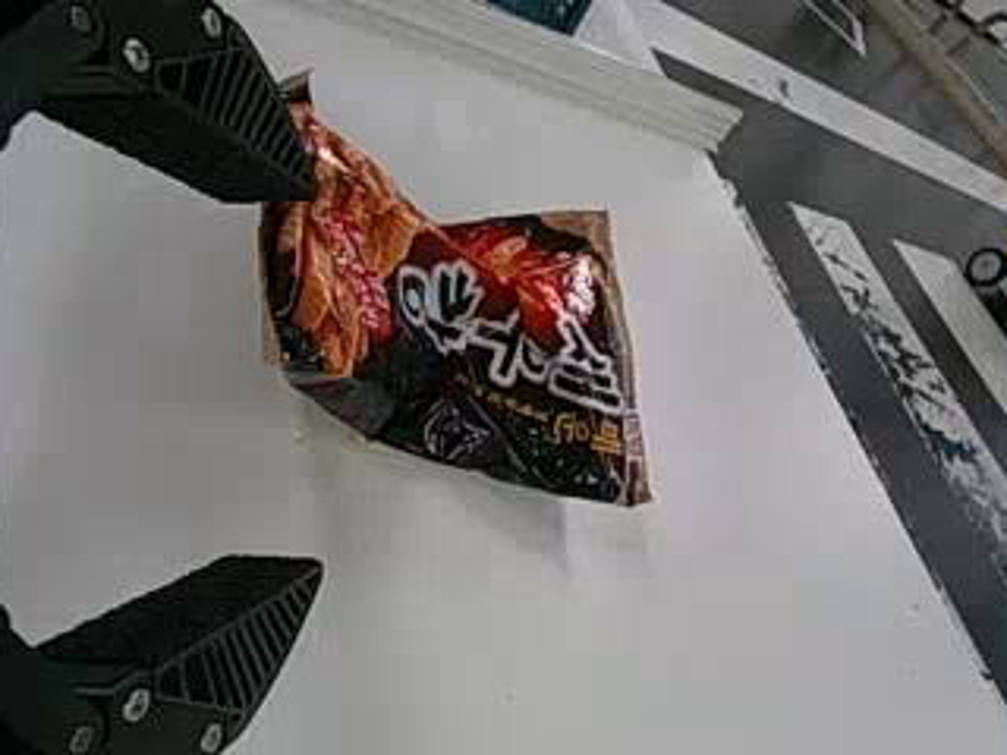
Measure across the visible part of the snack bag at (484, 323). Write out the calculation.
Physical size ~ 16.6 cm
Edges: (263, 226), (635, 390)
Apparent size = sqrt((635 - 263)**2 + (390 - 226)**2) = 407 px
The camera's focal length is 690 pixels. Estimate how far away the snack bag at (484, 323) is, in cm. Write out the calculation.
Distance = focal length * physical size / apparent size = 690 * 16.6 / 407 = 28.1 cm
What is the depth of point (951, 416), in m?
2.38
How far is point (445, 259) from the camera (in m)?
0.28
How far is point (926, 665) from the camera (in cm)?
39.1
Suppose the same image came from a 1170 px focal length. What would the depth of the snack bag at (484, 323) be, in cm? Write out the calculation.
Distance = focal length * physical size / apparent size = 1170 * 16.6 / 407 = 47.7 cm
